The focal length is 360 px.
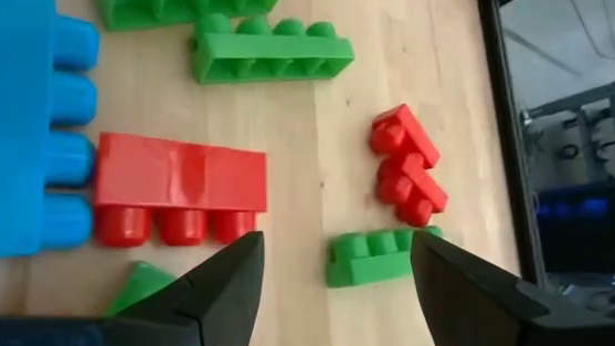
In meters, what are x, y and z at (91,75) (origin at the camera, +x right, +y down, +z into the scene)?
(-0.127, -0.057, 0.208)

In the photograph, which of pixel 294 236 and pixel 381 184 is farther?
pixel 381 184

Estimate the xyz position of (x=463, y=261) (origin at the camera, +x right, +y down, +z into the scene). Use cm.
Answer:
(3.6, 2.0, 8.2)

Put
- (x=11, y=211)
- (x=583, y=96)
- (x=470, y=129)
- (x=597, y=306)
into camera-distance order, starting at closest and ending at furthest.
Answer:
(x=11, y=211) < (x=470, y=129) < (x=583, y=96) < (x=597, y=306)

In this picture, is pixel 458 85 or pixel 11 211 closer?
pixel 11 211

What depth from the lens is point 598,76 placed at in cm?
330.9

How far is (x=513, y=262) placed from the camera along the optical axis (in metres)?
0.433

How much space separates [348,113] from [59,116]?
0.717 feet

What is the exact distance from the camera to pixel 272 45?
0.248m

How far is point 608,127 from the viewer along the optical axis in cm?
227.9

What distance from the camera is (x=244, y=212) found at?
0.213 m

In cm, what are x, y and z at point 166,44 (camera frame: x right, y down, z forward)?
(-9.4, -8.5, 23.8)

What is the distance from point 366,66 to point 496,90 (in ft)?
0.776

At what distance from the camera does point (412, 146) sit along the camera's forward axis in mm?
321

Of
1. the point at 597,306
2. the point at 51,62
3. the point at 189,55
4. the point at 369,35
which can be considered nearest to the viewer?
the point at 51,62

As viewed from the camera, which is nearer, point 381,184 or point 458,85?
point 381,184

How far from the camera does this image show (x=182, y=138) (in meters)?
0.232

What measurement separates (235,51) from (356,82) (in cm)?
14.0

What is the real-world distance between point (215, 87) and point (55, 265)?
14.5cm

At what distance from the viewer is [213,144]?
0.243 m

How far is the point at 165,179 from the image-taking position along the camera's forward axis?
0.622 ft

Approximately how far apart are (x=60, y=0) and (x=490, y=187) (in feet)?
1.471

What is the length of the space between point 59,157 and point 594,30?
4.417m
